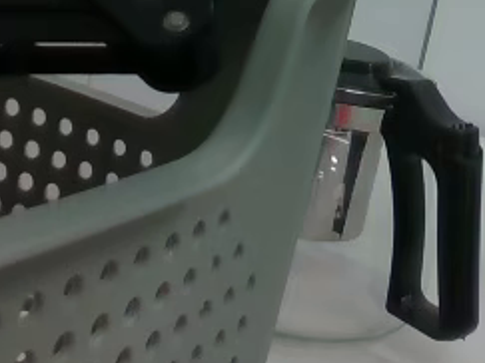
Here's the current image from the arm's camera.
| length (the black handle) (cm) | 10.7 |
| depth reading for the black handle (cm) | 50.3 |
